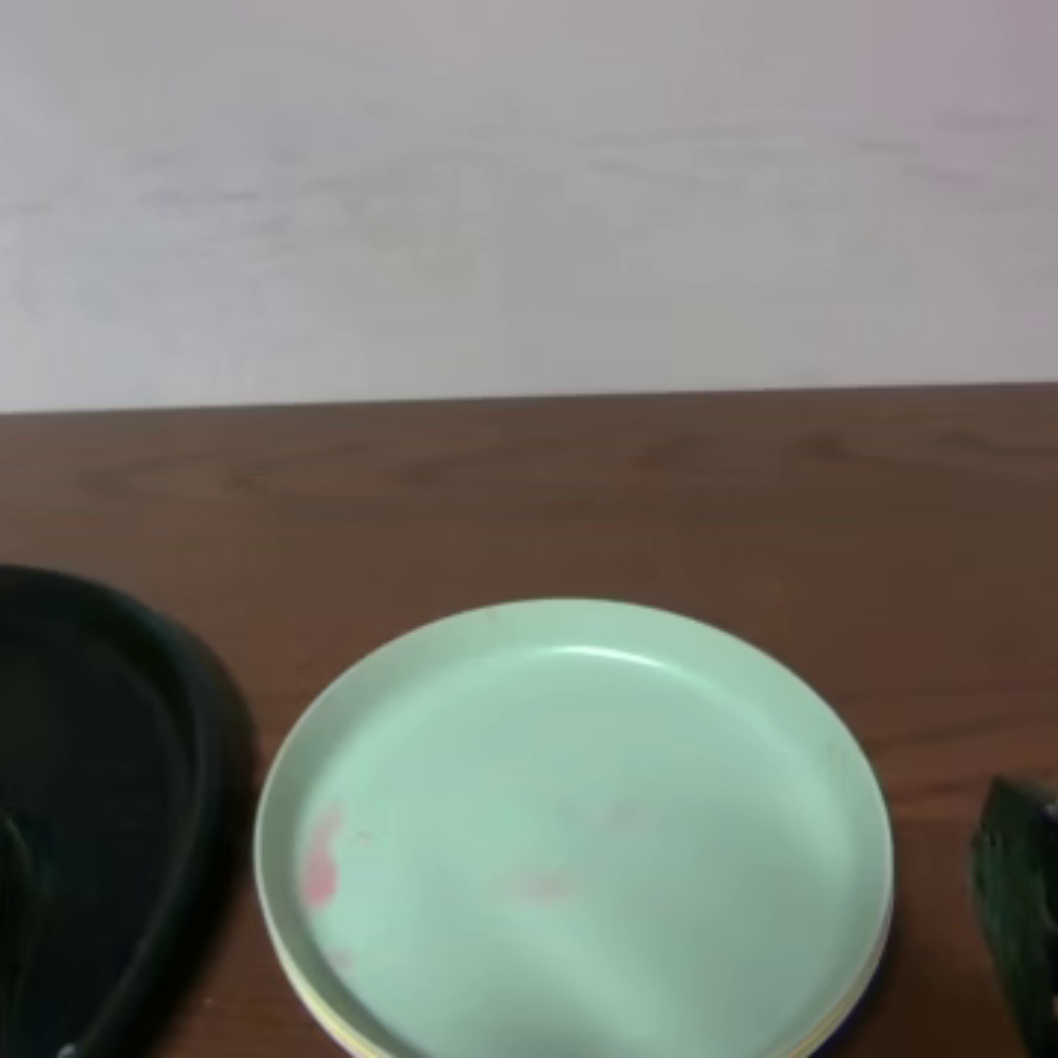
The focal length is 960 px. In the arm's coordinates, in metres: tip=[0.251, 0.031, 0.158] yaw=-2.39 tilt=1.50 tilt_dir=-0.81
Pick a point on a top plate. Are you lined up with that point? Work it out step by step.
Top plate: pixel (568, 818)
Where the gripper would land if lowered straight down: below the picture
Error right in the picture: about 0.015 m
Error up in the picture: about 0.156 m
Picture right, in the arm's axes = (cos(yaw), sin(yaw)) = (cos(-2.39), sin(-2.39)) = (-0.731, -0.683)
Picture up, in the arm's axes = (-sin(yaw), cos(yaw)) = (0.683, -0.731)
Move = error right * picture right + error up * picture up = 0.015 * (-0.731, -0.683) + 0.156 * (0.683, -0.731) = (0.096, -0.124) m
Goal = tip + move = (0.251, 0.031) + (0.096, -0.124) = (0.347, -0.093) m
Distance to move = sqrt(0.096^2 + (-0.124)^2) = 0.157 m
Lined up (within 0.02 m)? 0.157 >= 0.02, so no
